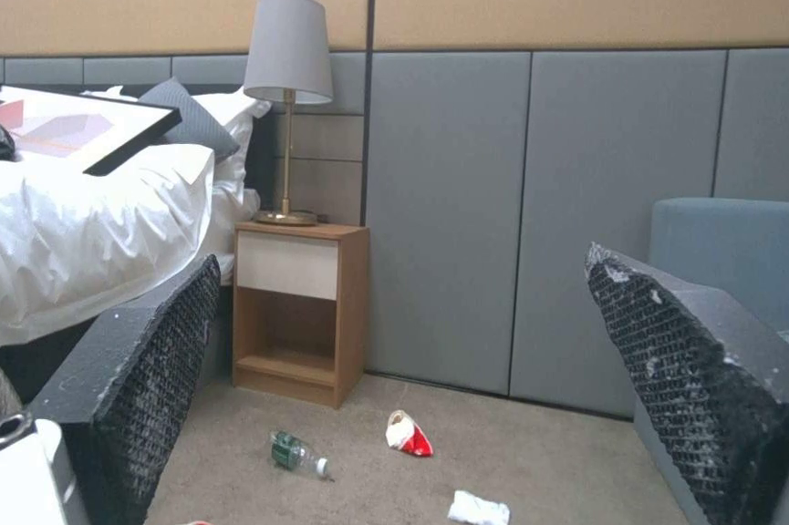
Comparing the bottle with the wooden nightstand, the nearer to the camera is the bottle.
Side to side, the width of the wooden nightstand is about 45 centimetres.
